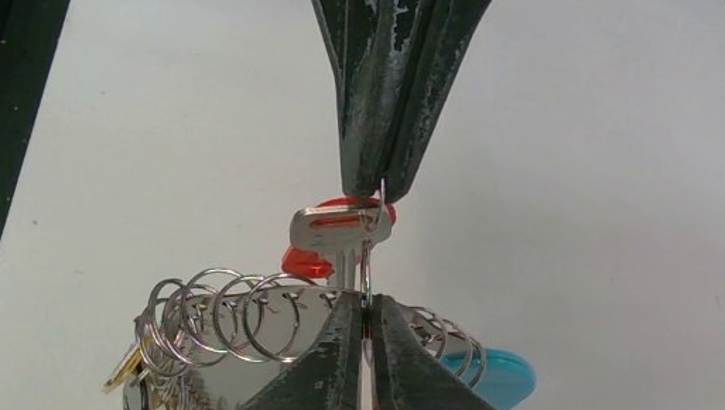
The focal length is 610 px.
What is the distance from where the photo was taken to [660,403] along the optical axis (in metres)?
0.42

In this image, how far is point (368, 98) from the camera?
0.12m

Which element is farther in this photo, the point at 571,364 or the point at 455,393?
the point at 571,364

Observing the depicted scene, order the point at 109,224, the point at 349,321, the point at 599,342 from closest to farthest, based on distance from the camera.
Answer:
1. the point at 349,321
2. the point at 109,224
3. the point at 599,342

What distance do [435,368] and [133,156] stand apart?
0.31m

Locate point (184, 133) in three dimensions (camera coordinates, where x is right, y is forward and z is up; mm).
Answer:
(-111, 384, 44)

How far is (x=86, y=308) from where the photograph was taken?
12.30 inches

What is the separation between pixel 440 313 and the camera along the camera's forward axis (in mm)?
389

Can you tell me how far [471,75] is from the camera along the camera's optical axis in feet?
1.68

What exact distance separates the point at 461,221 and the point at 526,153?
0.331 ft

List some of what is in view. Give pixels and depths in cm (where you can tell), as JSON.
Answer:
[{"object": "keyring", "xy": [221, 313]}, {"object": "table", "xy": [646, 153], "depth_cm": 55.4}]

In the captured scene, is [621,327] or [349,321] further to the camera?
[621,327]

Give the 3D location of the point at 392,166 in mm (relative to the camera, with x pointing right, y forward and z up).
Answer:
(6, 129, 8)

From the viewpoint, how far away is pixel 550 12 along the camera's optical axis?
60.3cm

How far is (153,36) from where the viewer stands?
16.18 inches

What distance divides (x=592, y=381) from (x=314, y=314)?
12.80 inches

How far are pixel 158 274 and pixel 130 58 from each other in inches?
5.90

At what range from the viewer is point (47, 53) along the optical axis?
38.2 cm
